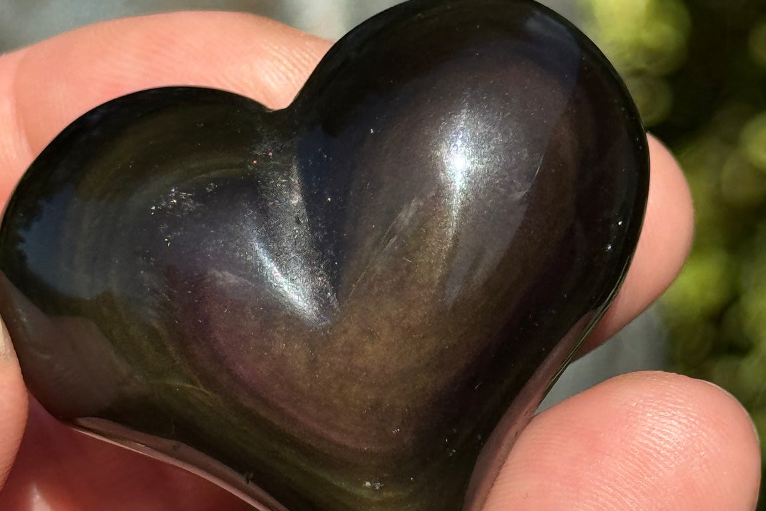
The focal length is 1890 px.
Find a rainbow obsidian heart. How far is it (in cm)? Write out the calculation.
Position in the image: (338, 276)
Endpoints: (33, 390), (643, 152)
Span in the image = sqrt((643 - 33)^2 + (390 - 152)^2) = 655 px
Real span: about 4.6 cm
Depth = focal length * real span / span in the image = 1890 * 4.6 / 655 = 13.3 cm
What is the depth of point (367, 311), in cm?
13.1
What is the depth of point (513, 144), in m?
0.132
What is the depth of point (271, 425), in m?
0.133
